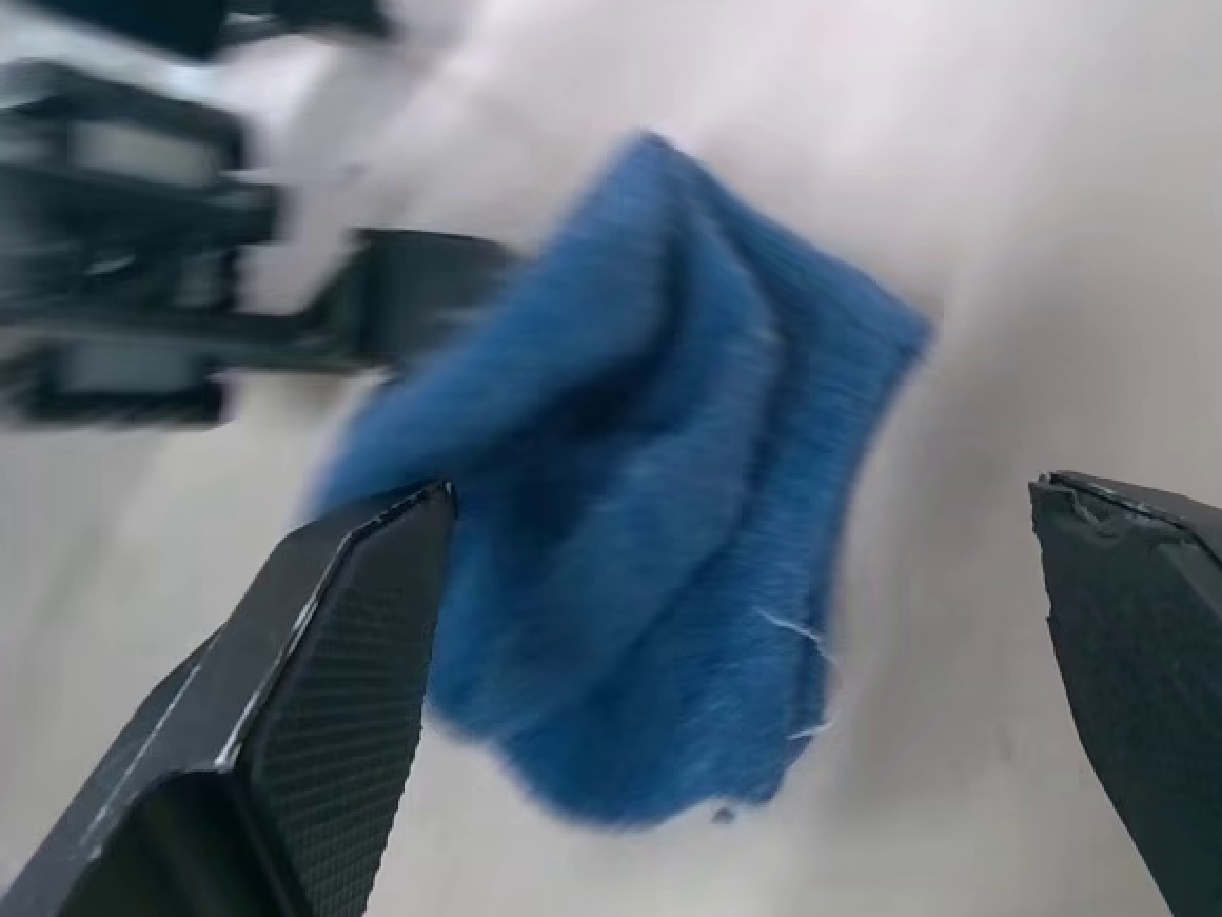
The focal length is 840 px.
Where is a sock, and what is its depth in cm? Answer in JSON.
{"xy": [656, 525], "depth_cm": 11.2}
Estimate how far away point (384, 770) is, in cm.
7.4
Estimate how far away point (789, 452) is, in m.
0.12
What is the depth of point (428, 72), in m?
0.22
